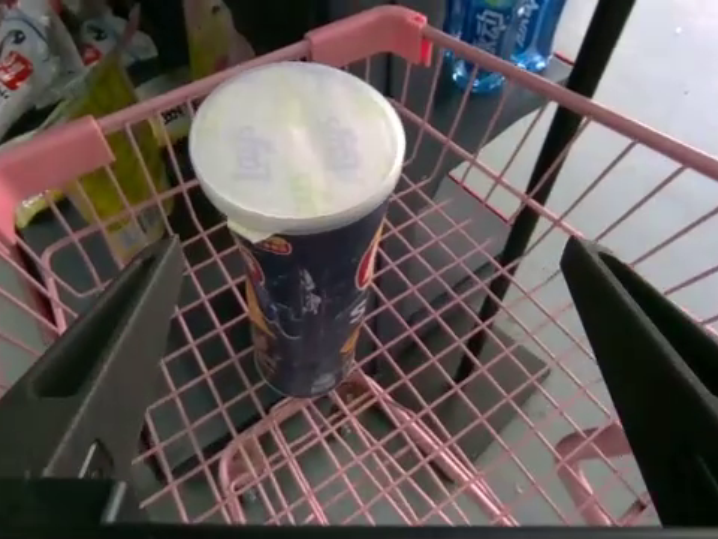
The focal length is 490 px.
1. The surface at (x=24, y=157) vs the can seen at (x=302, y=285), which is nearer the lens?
The can seen at (x=302, y=285).
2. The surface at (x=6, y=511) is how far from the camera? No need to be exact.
6cm.
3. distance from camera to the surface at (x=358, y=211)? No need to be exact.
15cm.
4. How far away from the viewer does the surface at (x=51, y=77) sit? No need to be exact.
60cm.
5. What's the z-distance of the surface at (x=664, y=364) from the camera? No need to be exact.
9cm.
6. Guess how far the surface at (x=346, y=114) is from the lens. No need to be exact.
16cm.
